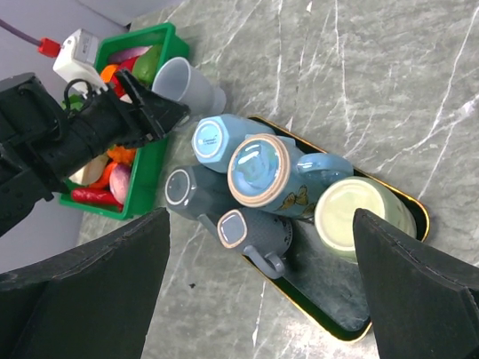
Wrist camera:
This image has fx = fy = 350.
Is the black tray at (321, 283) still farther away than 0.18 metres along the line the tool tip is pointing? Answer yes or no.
No
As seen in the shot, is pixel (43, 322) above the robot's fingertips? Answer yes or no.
No
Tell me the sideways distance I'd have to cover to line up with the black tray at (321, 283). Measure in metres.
Right by 0.06 metres
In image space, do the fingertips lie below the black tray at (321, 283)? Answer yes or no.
No
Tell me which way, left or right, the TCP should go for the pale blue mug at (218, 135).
Left
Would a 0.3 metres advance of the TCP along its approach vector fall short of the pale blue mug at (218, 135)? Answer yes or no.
No
